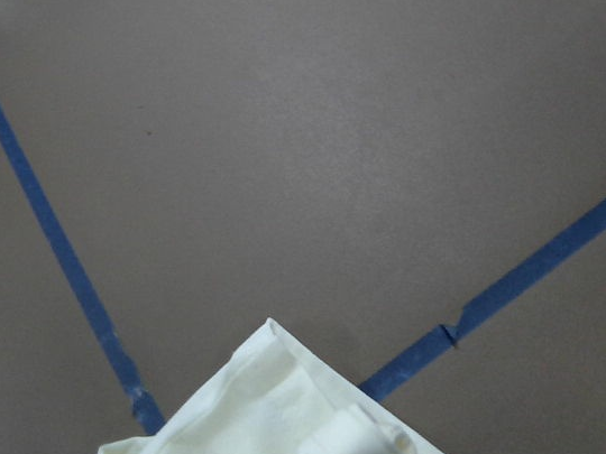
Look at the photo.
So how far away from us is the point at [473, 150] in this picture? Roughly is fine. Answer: About 25 centimetres.
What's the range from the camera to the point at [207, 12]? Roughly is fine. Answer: Depth: 33 centimetres.
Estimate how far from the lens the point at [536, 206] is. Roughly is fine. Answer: Somewhere near 23 centimetres.
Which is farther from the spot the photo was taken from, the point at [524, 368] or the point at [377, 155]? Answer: The point at [377, 155] sits farther back.
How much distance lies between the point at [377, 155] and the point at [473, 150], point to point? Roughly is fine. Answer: The distance is about 5 centimetres.
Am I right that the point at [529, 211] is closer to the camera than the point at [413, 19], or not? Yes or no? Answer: yes
